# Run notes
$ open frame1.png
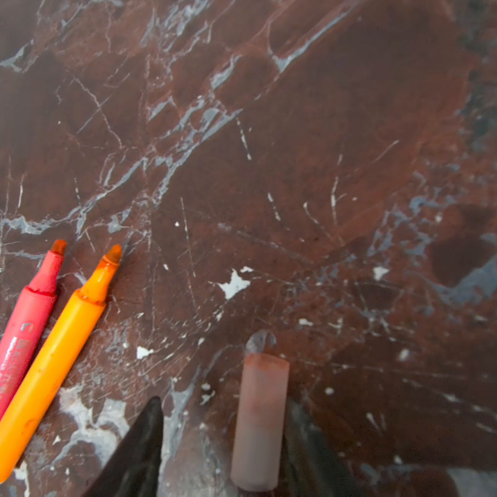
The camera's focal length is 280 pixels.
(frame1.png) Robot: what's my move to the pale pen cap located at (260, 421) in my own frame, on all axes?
right: 0.6 inches, then down: 0.2 inches, then back: 0.0 inches
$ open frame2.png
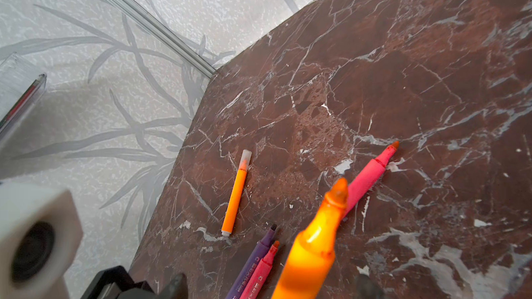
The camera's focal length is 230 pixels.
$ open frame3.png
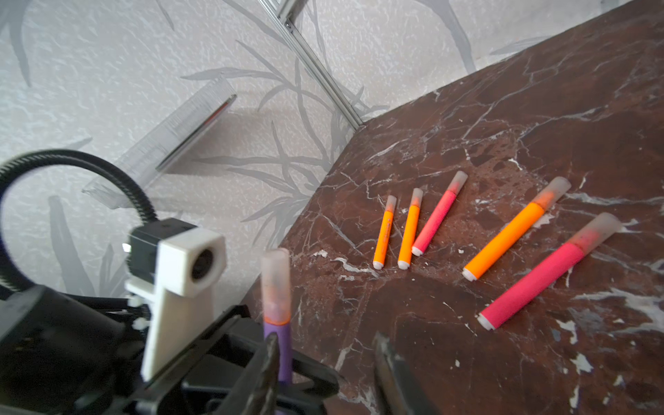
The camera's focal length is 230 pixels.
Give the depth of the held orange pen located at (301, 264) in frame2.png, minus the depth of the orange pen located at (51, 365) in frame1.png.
-1.8 inches
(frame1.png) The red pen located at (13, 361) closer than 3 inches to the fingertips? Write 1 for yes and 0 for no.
0
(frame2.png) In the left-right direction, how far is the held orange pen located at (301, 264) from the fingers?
right: 0.5 inches
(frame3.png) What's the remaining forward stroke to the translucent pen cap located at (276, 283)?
approx. 1.3 inches
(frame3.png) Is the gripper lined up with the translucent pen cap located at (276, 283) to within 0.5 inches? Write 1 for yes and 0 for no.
0
